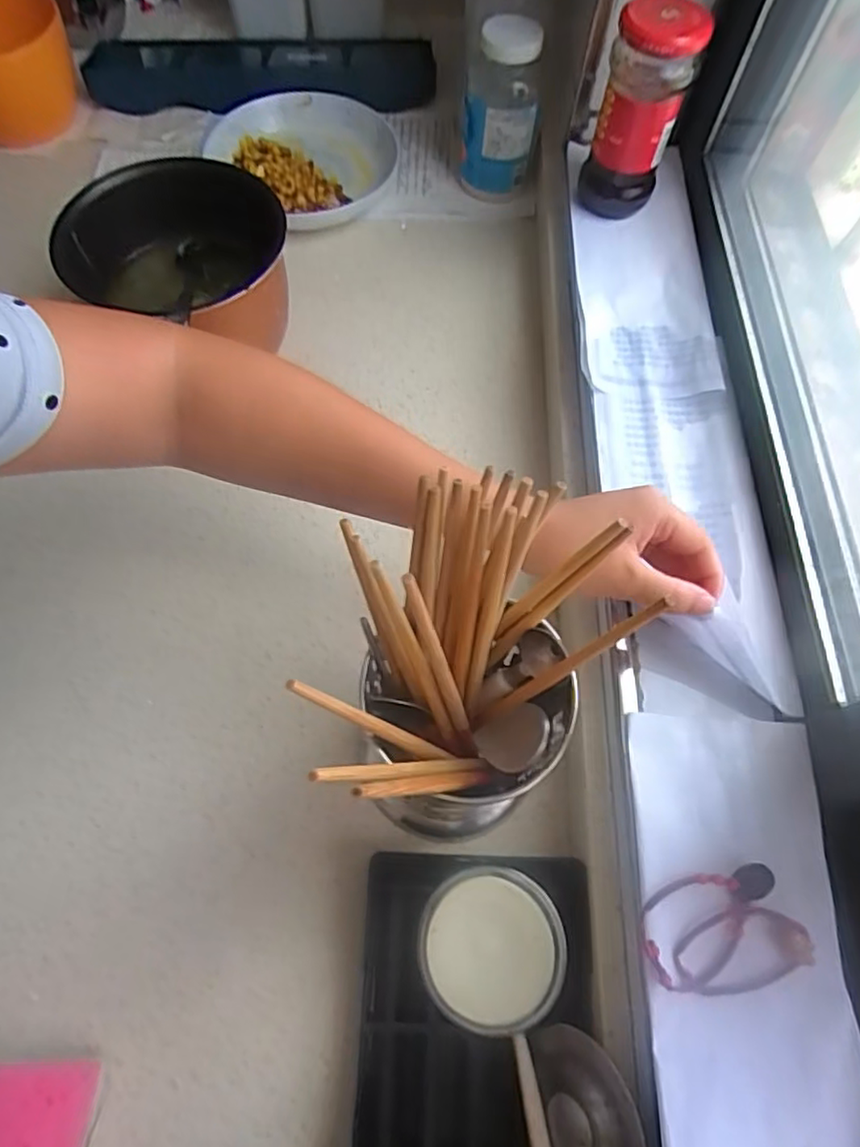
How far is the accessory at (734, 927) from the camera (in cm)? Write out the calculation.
Endpoints: (642, 943), (813, 943)
Physical span ~ 8.6 cm
Span in pixels = 813 - 642 = 171 px
Focal length ~ 630 px
Distance = focal length * physical span / span in pixels = 630 * 8.6 / 171 = 31.7 cm
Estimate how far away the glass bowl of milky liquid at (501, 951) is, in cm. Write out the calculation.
Endpoints: (492, 865), (492, 1037)
Physical span ~ 10.2 cm
Span in pixels = 1037 - 865 = 172 px
Distance = focal length * physical span / span in pixels = 630 * 10.2 / 172 = 37.4 cm
